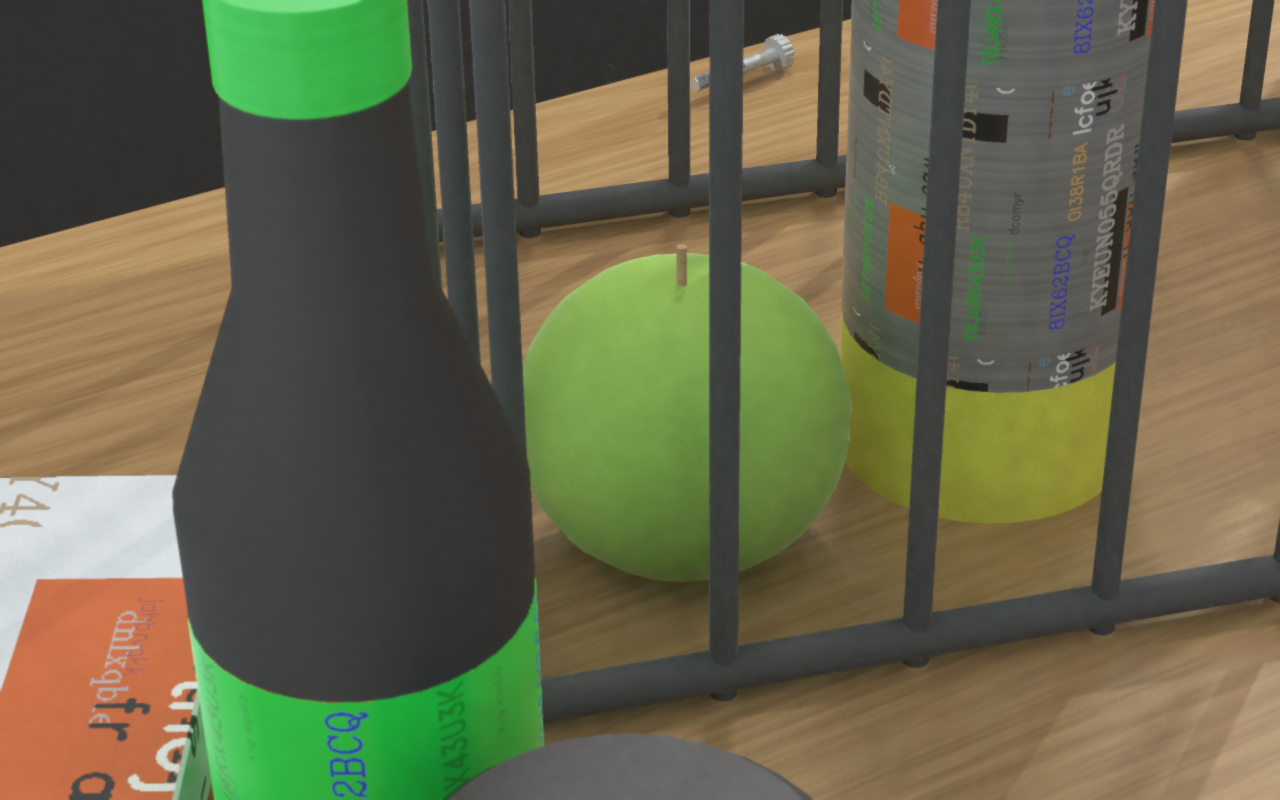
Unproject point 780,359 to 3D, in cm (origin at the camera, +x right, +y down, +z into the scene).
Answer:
(3.3, -0.9, 58.4)

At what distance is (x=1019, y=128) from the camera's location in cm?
57.7

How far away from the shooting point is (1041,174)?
23.00 inches

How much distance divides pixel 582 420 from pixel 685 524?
34mm

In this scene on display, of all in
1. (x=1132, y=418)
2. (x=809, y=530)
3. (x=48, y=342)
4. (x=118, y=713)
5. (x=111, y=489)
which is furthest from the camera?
(x=48, y=342)

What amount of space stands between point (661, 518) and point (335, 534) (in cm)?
19.4

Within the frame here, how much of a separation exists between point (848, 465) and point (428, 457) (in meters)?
0.28

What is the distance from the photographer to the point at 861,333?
0.63 metres

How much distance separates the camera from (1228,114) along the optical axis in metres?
0.80

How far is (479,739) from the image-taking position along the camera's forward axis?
0.43 metres

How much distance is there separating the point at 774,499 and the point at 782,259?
0.18m

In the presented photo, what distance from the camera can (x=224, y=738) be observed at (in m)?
0.43

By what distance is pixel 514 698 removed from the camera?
1.414ft

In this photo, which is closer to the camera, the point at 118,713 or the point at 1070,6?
the point at 118,713

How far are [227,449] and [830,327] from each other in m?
0.34

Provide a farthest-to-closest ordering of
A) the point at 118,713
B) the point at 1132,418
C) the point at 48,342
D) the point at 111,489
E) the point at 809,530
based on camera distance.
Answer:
the point at 48,342, the point at 809,530, the point at 1132,418, the point at 111,489, the point at 118,713

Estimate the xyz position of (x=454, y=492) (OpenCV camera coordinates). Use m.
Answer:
(-0.030, 0.015, 0.402)

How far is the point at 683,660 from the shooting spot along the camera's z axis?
57.9cm

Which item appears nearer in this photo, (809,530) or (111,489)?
(111,489)

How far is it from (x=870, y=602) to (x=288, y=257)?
10.52 inches

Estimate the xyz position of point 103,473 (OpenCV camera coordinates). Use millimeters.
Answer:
(-142, 19, 664)

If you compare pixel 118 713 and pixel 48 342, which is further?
pixel 48 342

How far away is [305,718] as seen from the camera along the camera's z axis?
16.29 inches
